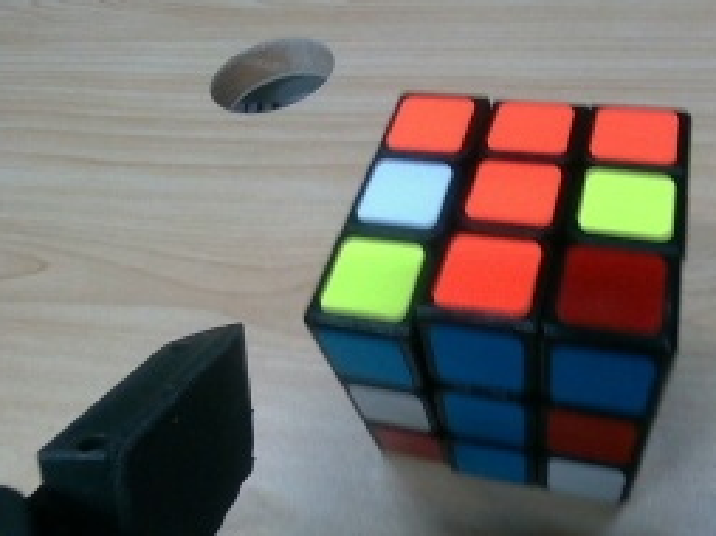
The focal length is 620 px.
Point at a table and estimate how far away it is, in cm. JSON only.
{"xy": [7, 207], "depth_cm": 21.6}
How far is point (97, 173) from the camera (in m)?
0.22
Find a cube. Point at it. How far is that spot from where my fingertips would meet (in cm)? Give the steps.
Where the fingertips would meet: at (478, 368), depth ≈ 11.2 cm
Cube: at (505, 291), depth ≈ 9.1 cm
Forward = object depth - fingertip depth = 9.1 - 11.2 = -2.1 cm
Right of the fingertips ≈ 0.2 cm
Down from the fingertips ≈ -1.3 cm
Straight-line distance = √(forward² + right² + down²) = √((-2.1)² + 0.2² + (-1.3)²) = 2.5 cm
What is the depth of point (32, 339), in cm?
17.8
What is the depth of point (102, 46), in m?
0.28
